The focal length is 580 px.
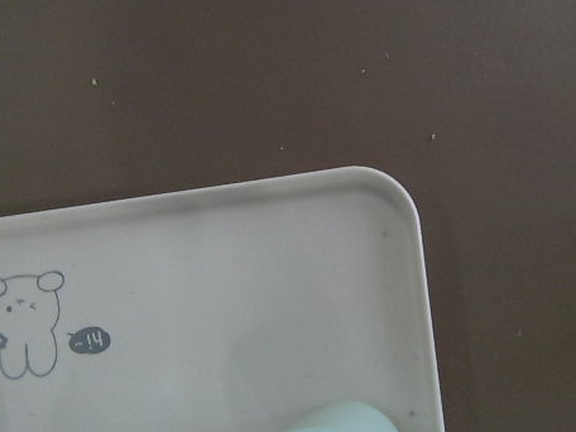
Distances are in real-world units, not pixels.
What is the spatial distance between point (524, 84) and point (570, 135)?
0.035 metres

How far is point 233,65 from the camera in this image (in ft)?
1.122

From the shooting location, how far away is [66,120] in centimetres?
37.0

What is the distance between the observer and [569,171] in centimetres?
29.0

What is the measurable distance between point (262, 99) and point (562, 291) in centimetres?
19.2

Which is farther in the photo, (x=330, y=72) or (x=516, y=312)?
(x=330, y=72)

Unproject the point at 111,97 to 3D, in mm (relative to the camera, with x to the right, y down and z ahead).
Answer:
(-108, -73, 362)

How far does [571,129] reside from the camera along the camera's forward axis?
0.291 meters

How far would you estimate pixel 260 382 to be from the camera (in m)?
0.328

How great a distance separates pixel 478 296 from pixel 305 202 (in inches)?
4.12

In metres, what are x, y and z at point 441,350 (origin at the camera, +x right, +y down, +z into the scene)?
(0.080, 0.070, 0.303)

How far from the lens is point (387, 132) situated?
12.44 inches

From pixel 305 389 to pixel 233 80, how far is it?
0.592 feet

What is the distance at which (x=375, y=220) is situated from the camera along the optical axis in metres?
0.314

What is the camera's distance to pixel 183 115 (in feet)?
1.145

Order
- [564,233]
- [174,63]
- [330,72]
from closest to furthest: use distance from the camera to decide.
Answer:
[564,233] → [330,72] → [174,63]

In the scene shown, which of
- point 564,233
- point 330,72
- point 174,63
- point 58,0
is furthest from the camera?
point 58,0

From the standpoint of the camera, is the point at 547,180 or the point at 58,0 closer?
the point at 547,180

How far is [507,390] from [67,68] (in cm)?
31.8

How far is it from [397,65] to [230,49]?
3.86 inches

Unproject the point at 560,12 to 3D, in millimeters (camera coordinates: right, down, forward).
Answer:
(140, -105, 294)

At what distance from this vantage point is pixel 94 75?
1.202 ft

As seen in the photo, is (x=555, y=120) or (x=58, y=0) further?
(x=58, y=0)
